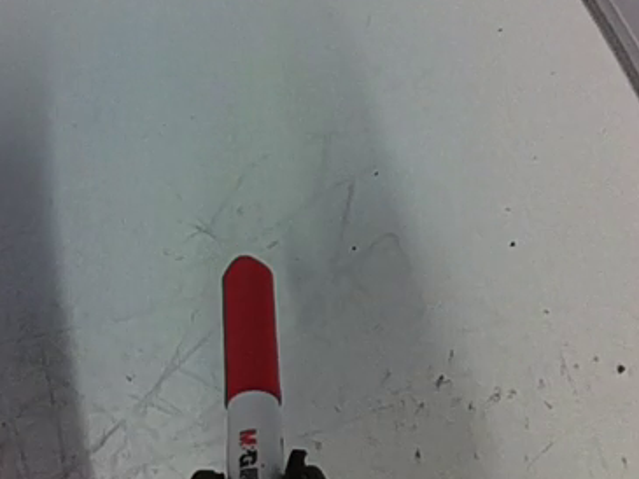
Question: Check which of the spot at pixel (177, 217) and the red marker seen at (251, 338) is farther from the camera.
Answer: The spot at pixel (177, 217)

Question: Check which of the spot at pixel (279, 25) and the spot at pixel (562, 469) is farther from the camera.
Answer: The spot at pixel (279, 25)

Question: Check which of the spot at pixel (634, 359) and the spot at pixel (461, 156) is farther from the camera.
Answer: The spot at pixel (461, 156)

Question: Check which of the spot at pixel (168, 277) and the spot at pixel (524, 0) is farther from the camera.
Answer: The spot at pixel (524, 0)

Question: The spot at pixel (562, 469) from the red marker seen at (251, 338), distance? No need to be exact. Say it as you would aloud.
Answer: Nineteen centimetres

